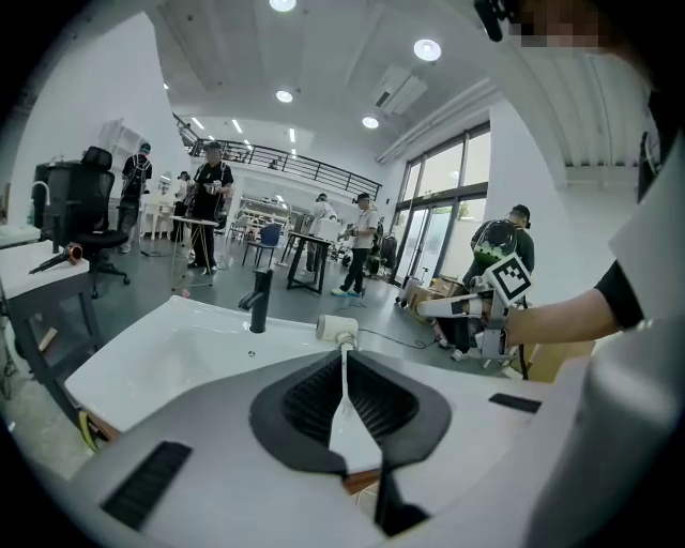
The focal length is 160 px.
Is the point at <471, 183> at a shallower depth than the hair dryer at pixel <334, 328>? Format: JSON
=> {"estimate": false}
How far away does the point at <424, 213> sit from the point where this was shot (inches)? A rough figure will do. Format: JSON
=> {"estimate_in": 152}
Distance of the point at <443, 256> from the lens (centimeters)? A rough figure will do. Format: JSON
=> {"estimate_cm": 311}
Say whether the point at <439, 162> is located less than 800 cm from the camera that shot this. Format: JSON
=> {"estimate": true}
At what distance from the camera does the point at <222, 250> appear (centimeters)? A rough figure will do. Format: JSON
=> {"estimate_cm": 297}
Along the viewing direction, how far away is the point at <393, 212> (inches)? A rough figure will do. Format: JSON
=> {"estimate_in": 211}
